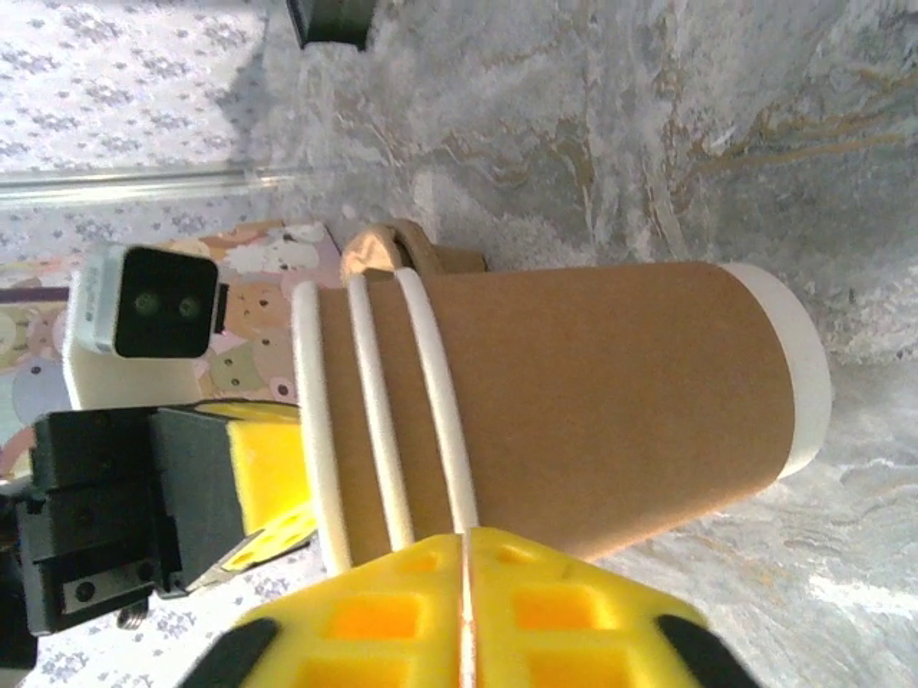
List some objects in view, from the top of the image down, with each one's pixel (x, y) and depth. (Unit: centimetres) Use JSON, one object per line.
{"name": "brown tape roll", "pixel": [380, 250], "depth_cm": 28.2}
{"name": "brown cylindrical container", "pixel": [603, 410], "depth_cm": 11.2}
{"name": "black plastic part", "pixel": [192, 446], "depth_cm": 17.7}
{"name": "black plastic part", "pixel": [92, 510], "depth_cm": 17.9}

